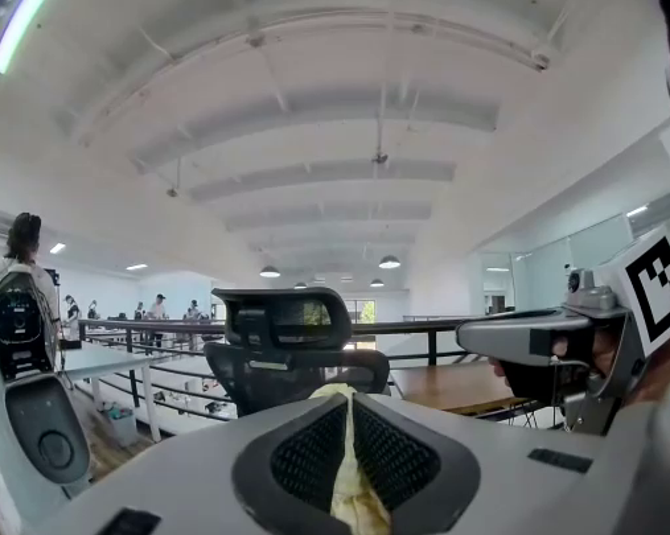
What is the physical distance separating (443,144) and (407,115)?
2.684ft

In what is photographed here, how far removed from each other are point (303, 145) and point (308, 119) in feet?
1.688

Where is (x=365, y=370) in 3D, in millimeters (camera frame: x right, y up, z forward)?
(65, -223, 392)

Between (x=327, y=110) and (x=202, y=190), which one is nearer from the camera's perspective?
(x=327, y=110)

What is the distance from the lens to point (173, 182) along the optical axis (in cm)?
291.5

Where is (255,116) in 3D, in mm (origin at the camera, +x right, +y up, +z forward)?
(-1053, 2017, 2297)

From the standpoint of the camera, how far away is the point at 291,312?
39.5cm

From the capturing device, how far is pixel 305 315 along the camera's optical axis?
404 millimetres

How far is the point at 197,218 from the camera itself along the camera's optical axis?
4017 millimetres

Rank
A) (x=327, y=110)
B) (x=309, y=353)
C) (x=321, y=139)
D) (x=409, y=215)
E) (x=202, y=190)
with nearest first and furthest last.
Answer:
(x=309, y=353) → (x=327, y=110) → (x=321, y=139) → (x=202, y=190) → (x=409, y=215)

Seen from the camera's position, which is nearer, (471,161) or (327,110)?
(327,110)

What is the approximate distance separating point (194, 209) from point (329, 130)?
329.4cm

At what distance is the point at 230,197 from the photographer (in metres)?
3.875

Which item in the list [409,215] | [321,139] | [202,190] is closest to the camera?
[321,139]

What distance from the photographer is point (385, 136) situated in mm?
2664

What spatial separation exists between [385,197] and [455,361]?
3507mm

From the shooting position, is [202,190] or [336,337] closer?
[336,337]

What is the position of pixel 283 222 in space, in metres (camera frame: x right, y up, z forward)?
(-1.222, 1.080, 4.703)

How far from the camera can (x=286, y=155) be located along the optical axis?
307.5 cm

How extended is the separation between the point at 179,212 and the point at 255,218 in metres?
1.723

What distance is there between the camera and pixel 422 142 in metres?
2.669

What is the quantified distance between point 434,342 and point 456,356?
0.716 ft

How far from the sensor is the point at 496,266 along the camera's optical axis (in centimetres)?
371.3
